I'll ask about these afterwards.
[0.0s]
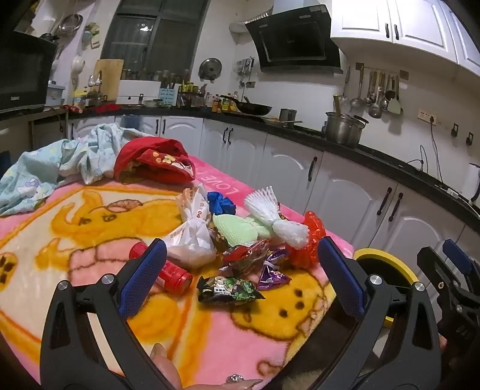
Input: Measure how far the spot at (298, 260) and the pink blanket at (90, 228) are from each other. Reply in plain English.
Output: I'd say 35.8 centimeters.
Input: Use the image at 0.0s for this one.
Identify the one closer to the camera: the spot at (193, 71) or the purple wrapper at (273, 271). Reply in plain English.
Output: The purple wrapper at (273, 271), by the look of it.
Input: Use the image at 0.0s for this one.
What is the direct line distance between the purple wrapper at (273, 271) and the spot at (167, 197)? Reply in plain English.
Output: I get 28.9 centimeters.
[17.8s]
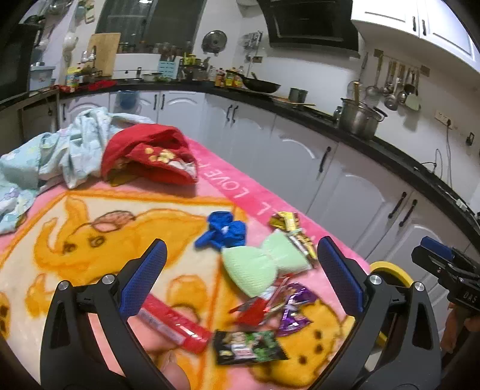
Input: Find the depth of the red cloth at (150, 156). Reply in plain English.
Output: About 32.6 centimeters from the camera.
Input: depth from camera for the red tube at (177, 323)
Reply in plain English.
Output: It's roughly 14.6 centimeters from the lens.
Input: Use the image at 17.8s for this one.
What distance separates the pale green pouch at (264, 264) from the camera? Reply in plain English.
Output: I'd estimate 23.3 centimeters.
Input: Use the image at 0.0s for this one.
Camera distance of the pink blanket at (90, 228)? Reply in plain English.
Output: That's 24.5 centimeters.
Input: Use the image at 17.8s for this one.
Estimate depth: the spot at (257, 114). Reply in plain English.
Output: Maybe 106.4 centimeters.
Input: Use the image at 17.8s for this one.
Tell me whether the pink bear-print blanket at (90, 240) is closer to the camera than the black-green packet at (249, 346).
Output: No.
